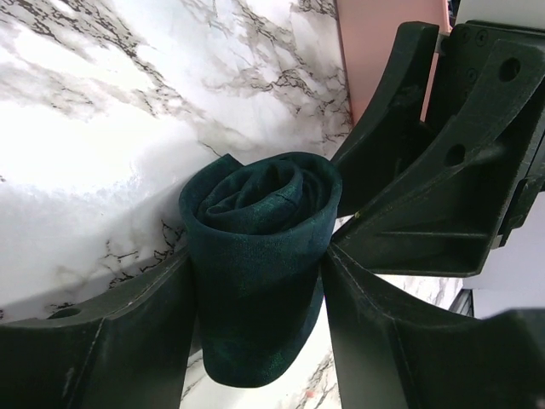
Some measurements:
(1) Is the spot at (530, 194) nearer to the camera than the spot at (23, 187), or the other way round? Tell me briefly.
Solution: The spot at (23, 187), by the look of it.
(2) how far away is the spot at (479, 265) from the spot at (312, 140)
Tell me briefly.
Solution: 135 mm
(3) Determine whether the spot at (222, 154) is located at a distance greater than 300 mm from the camera. Reply YES or NO.
Solution: NO
(4) what depth is the spot at (312, 140) at
Tell me briefly.
Solution: Roughly 242 mm.
(5) is the spot at (243, 135) behind the spot at (419, 42) depth-wise
Reply YES or NO.
Solution: YES
(6) If you measured straight from the spot at (530, 194) to the spot at (222, 154) with a ruler, what would you get? Tell me briefly.
Solution: Roughly 143 mm.
(7) i need the depth for the spot at (479, 265)
Tell me briefly.
Solution: Somewhere near 154 mm.
